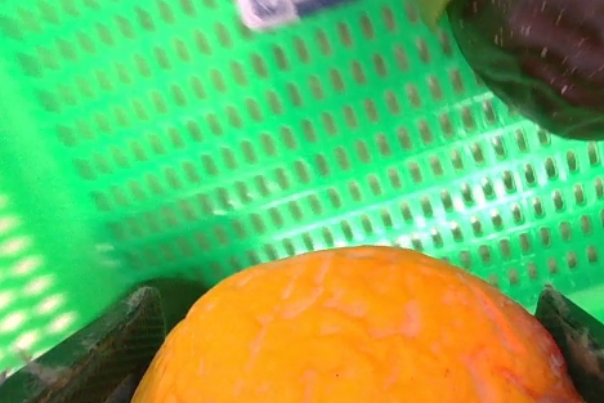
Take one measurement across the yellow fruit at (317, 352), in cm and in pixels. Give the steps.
Real size ≈ 6.0 cm
Edges: (159, 352), (559, 352)
Apparent size = 559 - 159 = 400 px
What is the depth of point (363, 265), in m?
0.075
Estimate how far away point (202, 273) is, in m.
0.172
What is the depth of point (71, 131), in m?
0.157
